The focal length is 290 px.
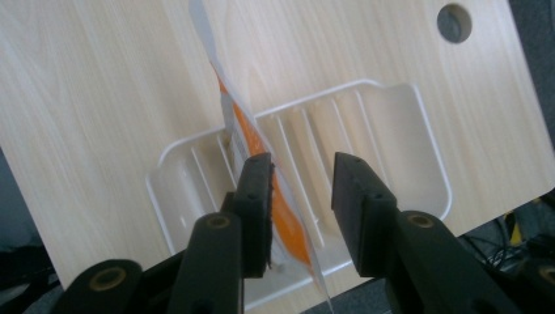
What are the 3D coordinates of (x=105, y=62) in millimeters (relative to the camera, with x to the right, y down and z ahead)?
(-171, -95, 282)

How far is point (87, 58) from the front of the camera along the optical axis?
0.918 ft

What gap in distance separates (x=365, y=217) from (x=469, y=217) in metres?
0.353

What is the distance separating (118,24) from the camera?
284mm

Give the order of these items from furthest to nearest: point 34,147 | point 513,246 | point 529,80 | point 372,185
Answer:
1. point 513,246
2. point 529,80
3. point 34,147
4. point 372,185

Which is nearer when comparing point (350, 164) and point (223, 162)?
point (350, 164)

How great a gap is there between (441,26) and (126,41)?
0.357 metres

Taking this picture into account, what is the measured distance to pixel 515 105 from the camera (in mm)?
357

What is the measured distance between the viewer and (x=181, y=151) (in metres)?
0.285

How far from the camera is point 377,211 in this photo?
7.4 cm

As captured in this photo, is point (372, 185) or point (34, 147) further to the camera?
point (34, 147)

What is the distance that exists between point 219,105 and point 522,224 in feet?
3.934

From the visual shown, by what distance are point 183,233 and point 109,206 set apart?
0.079m

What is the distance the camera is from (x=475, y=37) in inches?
13.67

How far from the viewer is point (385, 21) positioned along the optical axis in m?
0.328

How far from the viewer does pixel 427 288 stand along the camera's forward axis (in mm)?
53

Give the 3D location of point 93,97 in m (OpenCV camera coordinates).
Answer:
(-0.182, -0.059, 0.280)
